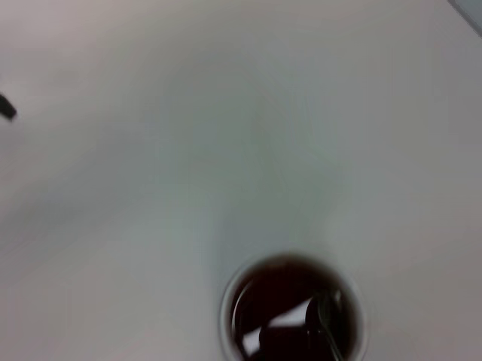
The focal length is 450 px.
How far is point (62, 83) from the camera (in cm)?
40.4
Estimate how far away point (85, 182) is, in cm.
37.0
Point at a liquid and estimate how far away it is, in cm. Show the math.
Location: (276, 312)
Edge pixels: (231, 309), (352, 309)
Span in pixels = 352 - 231 = 121 px
Real span ≈ 8.6 cm
Depth = focal length · real span / span in pixels = 450 · 8.6 / 121 = 32.0 cm
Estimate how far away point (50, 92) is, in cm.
40.1
